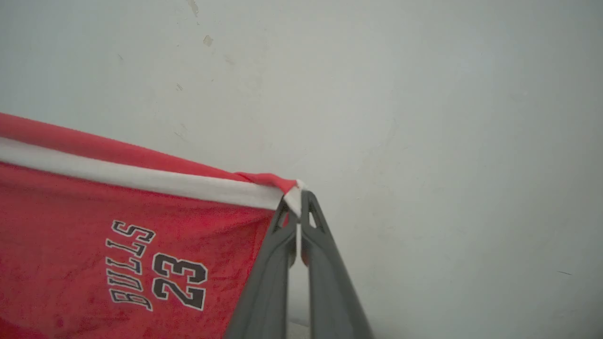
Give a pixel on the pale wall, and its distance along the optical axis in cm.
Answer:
(448,117), 36.1 centimetres
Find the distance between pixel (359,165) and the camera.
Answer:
41.4 centimetres.
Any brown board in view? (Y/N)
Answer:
N.
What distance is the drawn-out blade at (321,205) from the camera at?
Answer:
No drawn-out blade in view.
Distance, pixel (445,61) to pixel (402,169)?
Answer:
17.0 centimetres.
